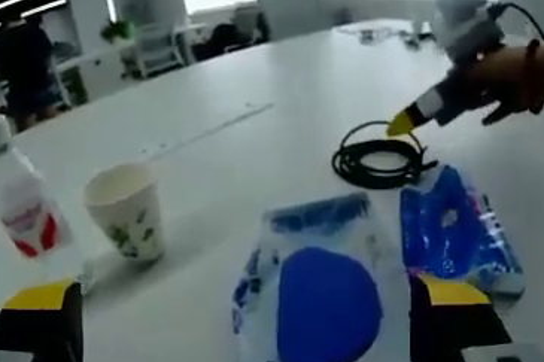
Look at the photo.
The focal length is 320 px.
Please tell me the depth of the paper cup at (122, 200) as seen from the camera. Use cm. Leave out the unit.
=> 24.5
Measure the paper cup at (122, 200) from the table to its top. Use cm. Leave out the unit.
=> 8.2
